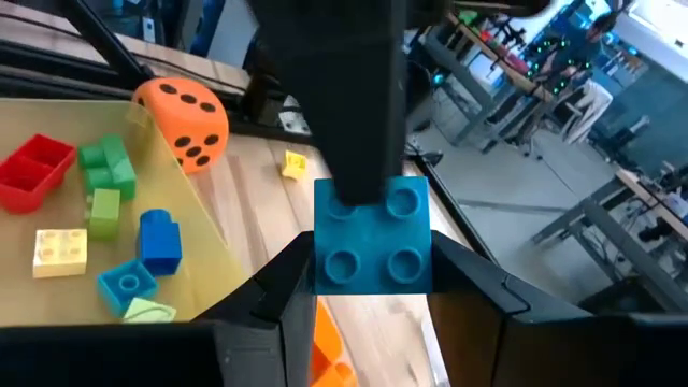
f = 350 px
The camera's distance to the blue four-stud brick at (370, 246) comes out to 0.09 m.
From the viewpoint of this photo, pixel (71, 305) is 0.27 m away.
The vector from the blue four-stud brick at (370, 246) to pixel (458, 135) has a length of 3.71 m.
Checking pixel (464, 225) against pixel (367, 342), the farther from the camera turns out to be pixel (464, 225).
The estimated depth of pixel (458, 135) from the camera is 3.56 m.
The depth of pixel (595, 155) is 5.01 m.
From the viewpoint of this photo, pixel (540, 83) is 3.32 m away.
